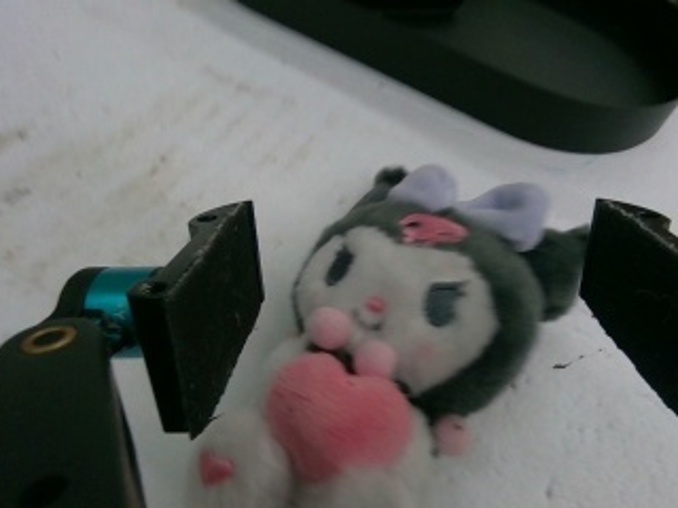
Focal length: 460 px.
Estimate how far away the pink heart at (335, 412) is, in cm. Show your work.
Actual size ≈ 2.8 cm
Edges: (272, 427), (404, 396)
Size in pixels = √((404 - 272)² + (427 - 396)²) = 136 px
Distance from the camera = focal length · actual size / size in pixels = 460 · 2.8 / 136 = 9.5 cm
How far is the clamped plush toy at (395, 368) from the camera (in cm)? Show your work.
Actual size ≈ 5.2 cm
Edges: (294, 294), (463, 418)
Size in pixels = √((463 - 294)² + (418 - 294)²) = 210 px
Distance from the camera = focal length · actual size / size in pixels = 460 · 5.2 / 210 = 11.4 cm
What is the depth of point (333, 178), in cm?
19.4
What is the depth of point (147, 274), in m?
0.08
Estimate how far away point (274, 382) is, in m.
0.10
